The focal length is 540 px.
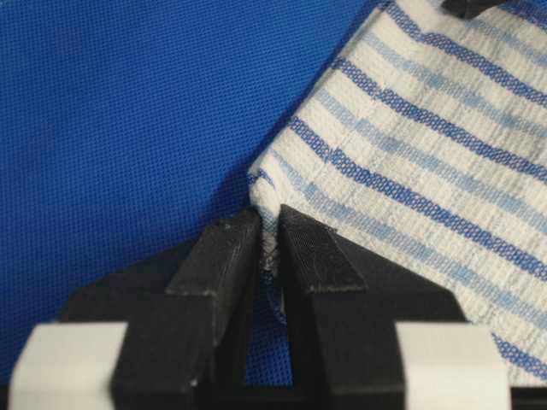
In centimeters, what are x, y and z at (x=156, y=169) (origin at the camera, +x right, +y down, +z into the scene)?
(-3.3, -1.0, 16.8)

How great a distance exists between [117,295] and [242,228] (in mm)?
51

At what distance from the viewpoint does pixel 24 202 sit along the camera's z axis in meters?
0.166

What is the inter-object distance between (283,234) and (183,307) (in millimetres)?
54

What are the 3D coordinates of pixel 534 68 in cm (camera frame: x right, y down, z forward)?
(8.9, -4.4, 17.8)

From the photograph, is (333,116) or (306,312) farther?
(333,116)

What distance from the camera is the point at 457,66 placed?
0.180 meters

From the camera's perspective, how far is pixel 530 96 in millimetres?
175

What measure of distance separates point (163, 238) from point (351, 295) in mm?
86

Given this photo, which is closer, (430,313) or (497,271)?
(430,313)

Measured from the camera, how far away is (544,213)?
16.0 cm

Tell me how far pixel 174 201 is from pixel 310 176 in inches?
1.65

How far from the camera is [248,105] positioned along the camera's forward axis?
175 mm

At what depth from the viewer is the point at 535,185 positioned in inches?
6.42

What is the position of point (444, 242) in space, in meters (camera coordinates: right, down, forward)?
(0.052, 0.012, 0.158)

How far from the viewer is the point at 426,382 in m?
0.068

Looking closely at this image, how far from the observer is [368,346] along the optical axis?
74mm

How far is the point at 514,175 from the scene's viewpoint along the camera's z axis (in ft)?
0.541

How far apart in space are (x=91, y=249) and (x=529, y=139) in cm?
13.9

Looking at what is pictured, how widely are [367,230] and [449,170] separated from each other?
33 millimetres
